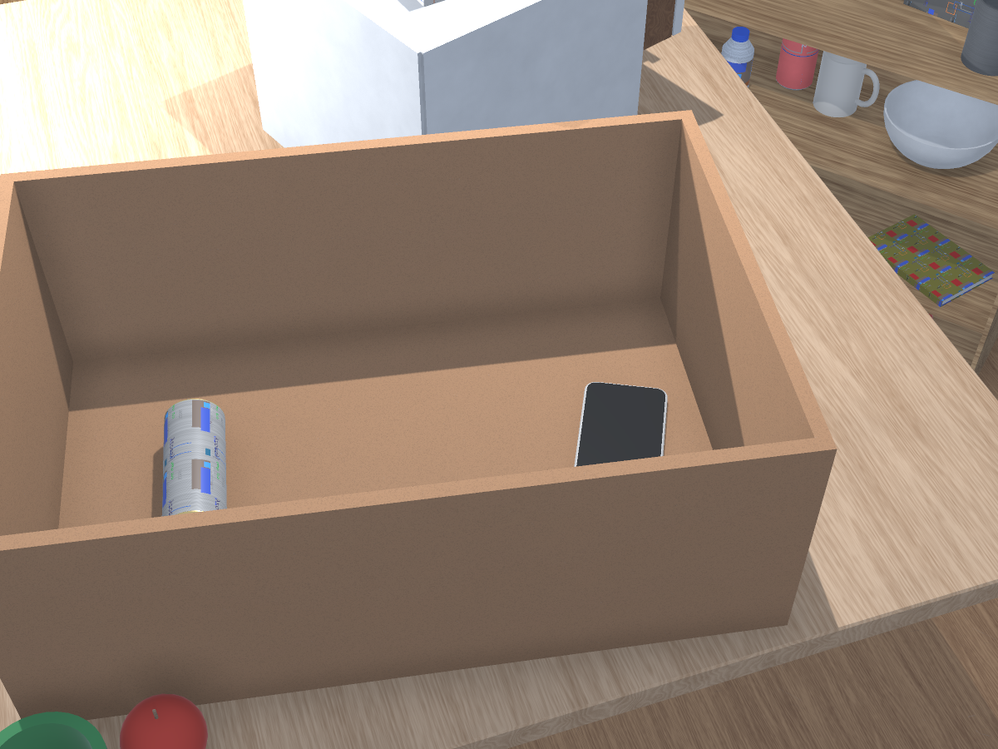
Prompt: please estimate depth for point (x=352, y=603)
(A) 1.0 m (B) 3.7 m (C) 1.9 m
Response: (A)

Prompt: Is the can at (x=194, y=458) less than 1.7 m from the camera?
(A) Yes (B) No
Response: (A)

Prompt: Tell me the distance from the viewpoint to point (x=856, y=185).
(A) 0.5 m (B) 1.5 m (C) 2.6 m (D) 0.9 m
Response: (C)

